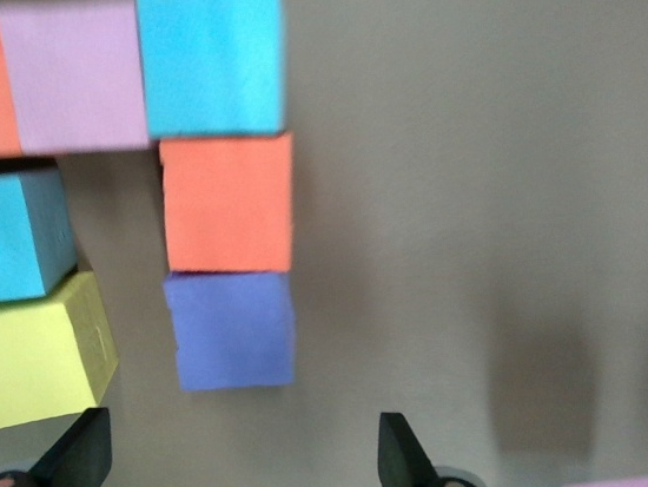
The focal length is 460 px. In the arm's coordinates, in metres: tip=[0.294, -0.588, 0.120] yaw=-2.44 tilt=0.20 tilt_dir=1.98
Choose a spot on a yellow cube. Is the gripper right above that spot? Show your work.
Yellow cube: at (32, 351)
Where the gripper would land: (262, 345)
Gap right in the picture ≈ -0.118 m
Gap up in the picture ≈ -0.001 m
Picture right, in the arm's axes = (cos(yaw), sin(yaw)) = (cos(-2.44), sin(-2.44)) = (-0.764, -0.645)
Picture up, in the arm's axes = (-sin(yaw), cos(yaw)) = (0.645, -0.764)
Move = gap right × picture right + gap up × picture up = -0.118 × (-0.764, -0.645) + (-0.001) × (0.645, -0.764) = (0.090, 0.077) m
Target = tip + move = (0.294, -0.588) + (0.090, 0.077) = (0.384, -0.511) m
Length of the move = √(0.090² + 0.077²) = 0.118 m
Lined up (within 0.02 m)? 0.118 ≥ 0.02, so no
